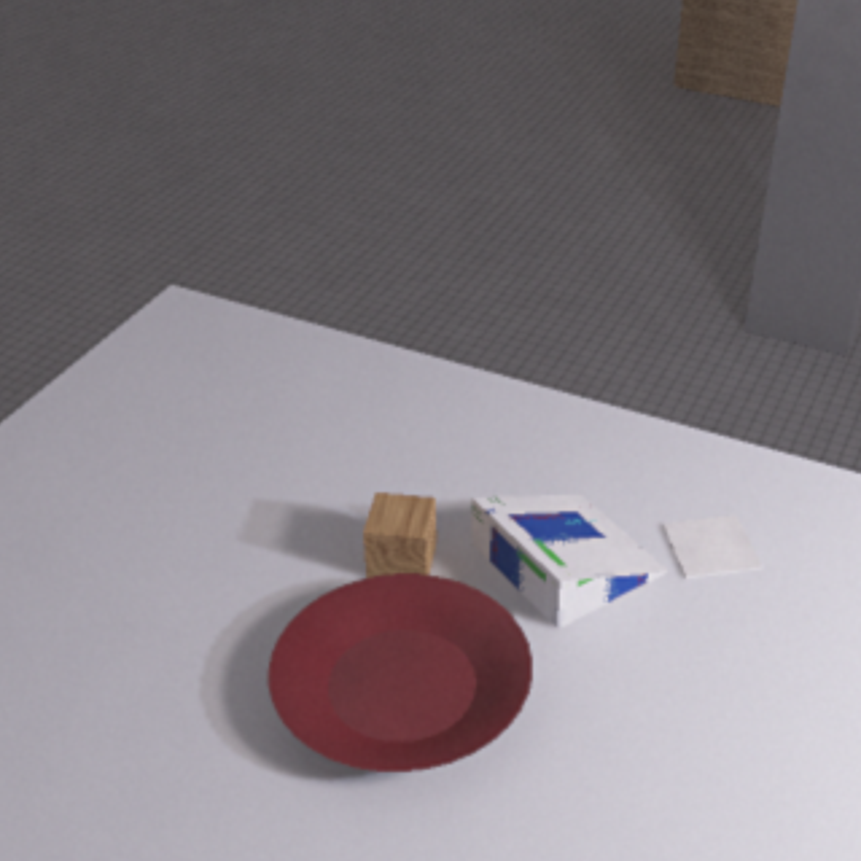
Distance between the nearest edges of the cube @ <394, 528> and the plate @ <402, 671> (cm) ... 1.2
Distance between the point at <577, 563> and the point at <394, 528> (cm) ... 13.0
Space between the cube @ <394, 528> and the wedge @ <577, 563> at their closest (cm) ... 2.7
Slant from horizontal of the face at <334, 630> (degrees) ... 27
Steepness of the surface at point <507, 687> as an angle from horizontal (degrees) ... 28
